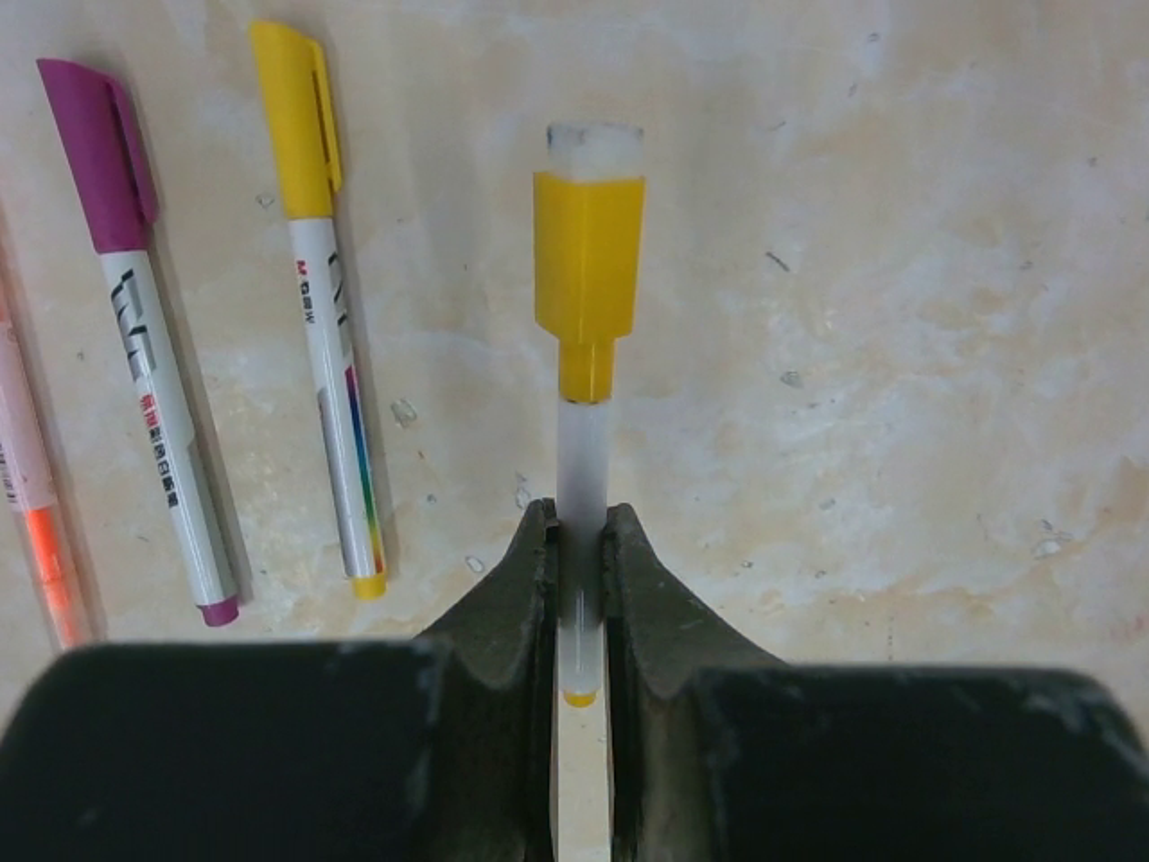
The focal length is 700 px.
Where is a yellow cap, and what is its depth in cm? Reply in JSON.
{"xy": [289, 58], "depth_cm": 15.5}
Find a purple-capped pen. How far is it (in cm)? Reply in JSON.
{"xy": [90, 103], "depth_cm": 15.5}
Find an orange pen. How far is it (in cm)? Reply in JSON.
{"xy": [29, 492], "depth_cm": 18.0}
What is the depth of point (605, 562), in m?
0.122
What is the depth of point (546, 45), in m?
0.165
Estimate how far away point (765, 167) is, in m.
0.174
